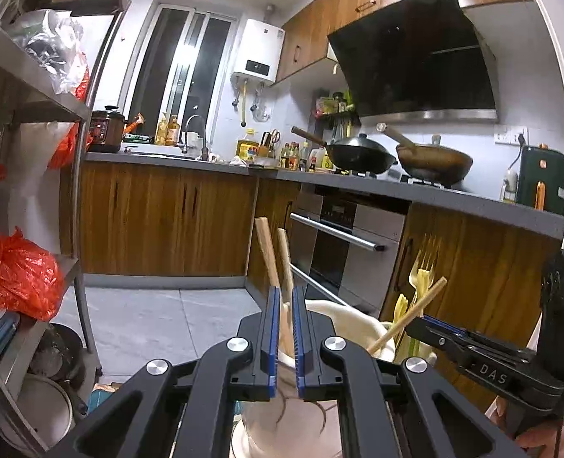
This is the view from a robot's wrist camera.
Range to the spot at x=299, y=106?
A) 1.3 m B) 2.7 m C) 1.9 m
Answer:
C) 1.9 m
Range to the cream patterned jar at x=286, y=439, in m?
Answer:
0.1 m
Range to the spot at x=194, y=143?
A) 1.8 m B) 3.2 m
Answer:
A) 1.8 m
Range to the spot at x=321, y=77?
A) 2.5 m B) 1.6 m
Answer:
B) 1.6 m
